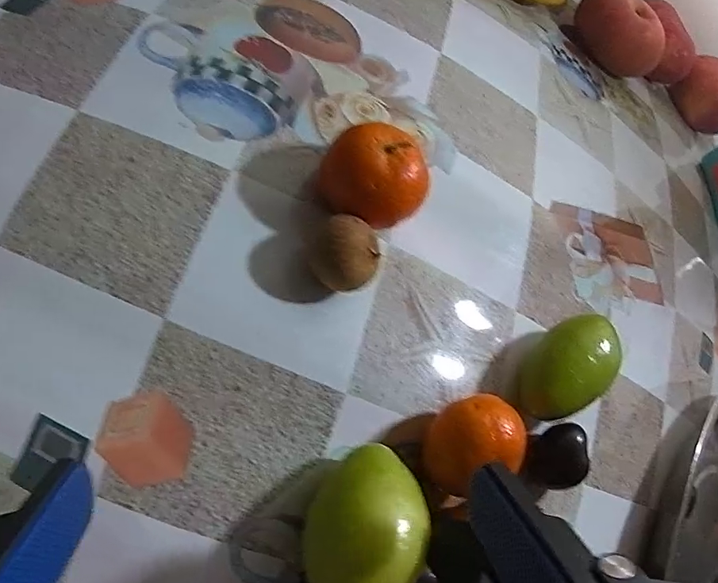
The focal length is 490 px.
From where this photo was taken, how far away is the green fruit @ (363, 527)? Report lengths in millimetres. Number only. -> 123
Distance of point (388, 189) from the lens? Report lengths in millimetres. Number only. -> 163
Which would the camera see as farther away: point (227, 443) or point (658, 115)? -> point (658, 115)
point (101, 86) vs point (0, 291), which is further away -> point (101, 86)
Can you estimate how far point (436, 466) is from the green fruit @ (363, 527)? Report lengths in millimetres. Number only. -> 41
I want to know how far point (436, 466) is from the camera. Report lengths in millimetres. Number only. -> 156
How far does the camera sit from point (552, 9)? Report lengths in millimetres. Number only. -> 322
